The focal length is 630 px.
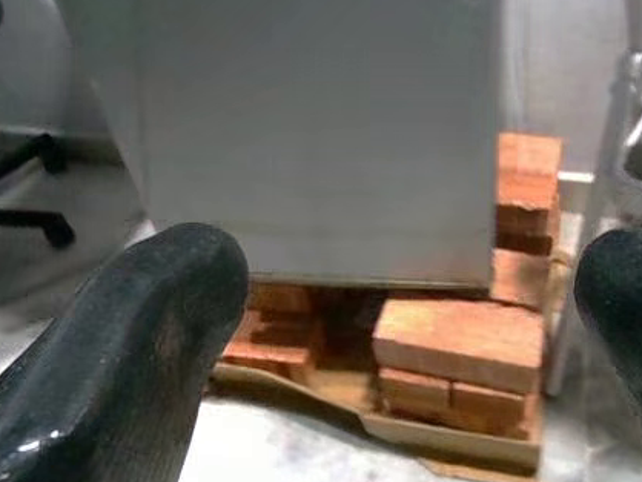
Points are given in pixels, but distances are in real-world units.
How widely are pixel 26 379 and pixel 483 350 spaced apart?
29.43 inches

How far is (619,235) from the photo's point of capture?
96mm

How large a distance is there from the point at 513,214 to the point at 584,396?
0.284 m

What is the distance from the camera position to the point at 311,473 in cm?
89.3

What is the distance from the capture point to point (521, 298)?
81.1 centimetres

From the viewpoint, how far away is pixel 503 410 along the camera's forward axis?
0.800 metres

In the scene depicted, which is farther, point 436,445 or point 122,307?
point 436,445

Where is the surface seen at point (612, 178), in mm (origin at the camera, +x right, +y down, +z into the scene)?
(323, -69, 674)

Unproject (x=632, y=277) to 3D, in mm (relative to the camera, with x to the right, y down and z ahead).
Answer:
(44, 5, 86)

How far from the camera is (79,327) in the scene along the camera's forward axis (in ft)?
0.229

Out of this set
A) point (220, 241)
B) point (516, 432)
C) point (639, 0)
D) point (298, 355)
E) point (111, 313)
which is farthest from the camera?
point (298, 355)

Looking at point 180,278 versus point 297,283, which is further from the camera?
point 297,283

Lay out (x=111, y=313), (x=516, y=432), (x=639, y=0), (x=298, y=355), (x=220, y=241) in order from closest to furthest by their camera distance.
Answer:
(x=111, y=313)
(x=220, y=241)
(x=639, y=0)
(x=516, y=432)
(x=298, y=355)

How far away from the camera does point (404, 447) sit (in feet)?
2.896

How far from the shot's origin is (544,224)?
3.048 ft

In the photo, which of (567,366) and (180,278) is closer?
(180,278)

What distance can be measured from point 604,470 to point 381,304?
0.424 metres

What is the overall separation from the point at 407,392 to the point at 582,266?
2.539 feet

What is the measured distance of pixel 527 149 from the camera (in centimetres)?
101.2

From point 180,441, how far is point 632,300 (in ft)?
0.212

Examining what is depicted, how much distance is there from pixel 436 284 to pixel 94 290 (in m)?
0.777

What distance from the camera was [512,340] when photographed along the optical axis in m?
0.768

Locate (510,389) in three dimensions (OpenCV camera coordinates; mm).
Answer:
(237, 186, 777)
